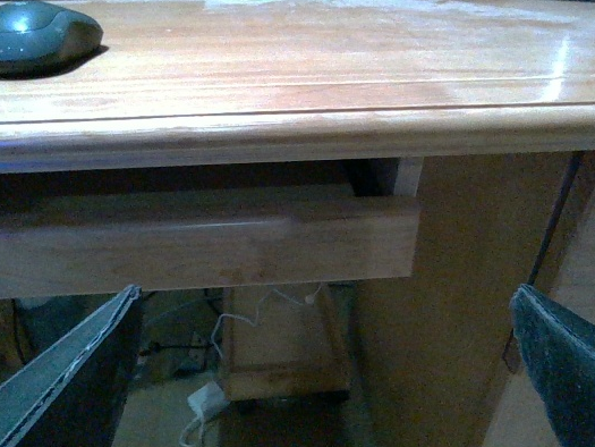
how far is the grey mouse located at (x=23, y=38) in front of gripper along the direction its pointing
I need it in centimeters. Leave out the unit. 20.1
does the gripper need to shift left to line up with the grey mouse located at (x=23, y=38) Yes
